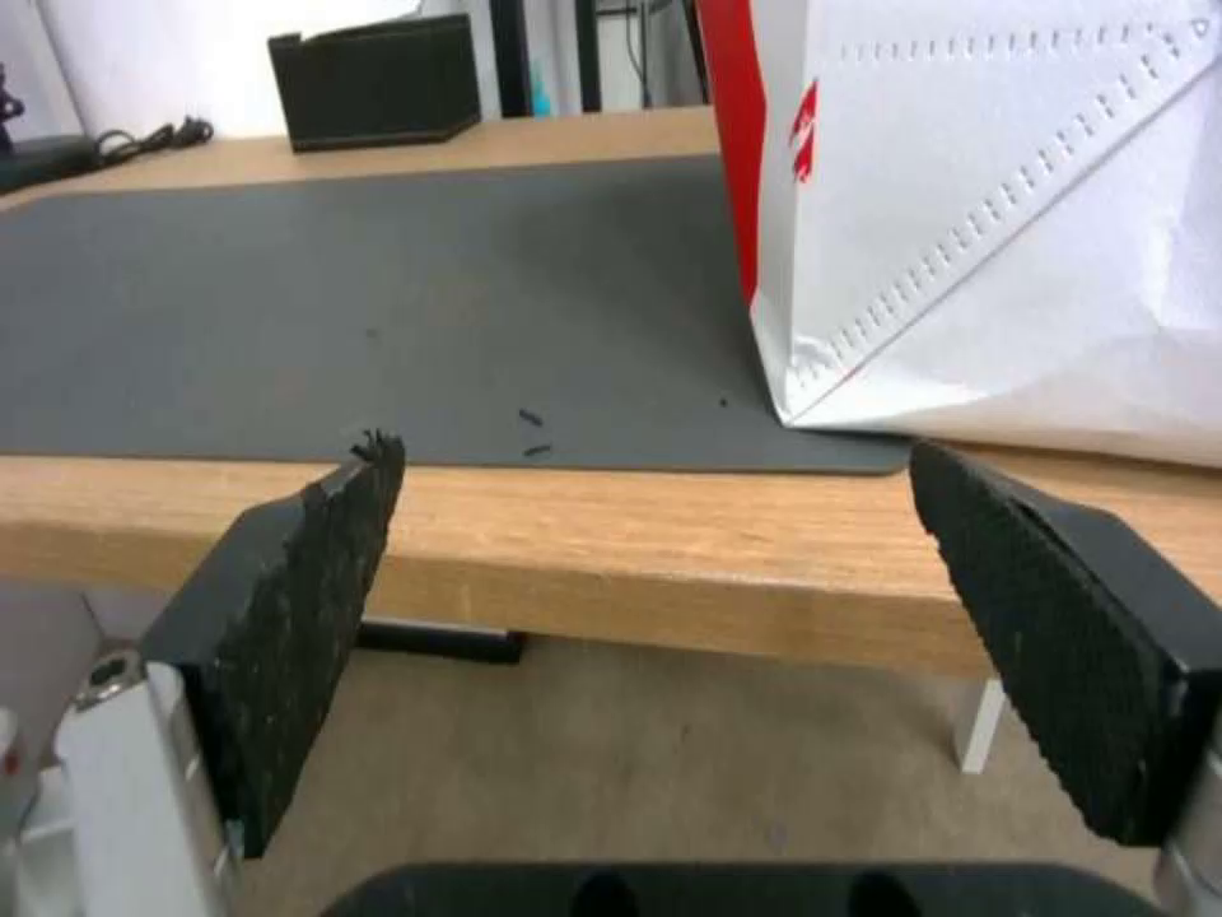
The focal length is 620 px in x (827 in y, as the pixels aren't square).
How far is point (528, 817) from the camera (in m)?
1.04
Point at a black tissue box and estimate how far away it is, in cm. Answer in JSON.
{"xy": [383, 84], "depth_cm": 69.5}
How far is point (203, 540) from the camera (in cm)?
24.5
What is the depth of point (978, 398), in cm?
21.5
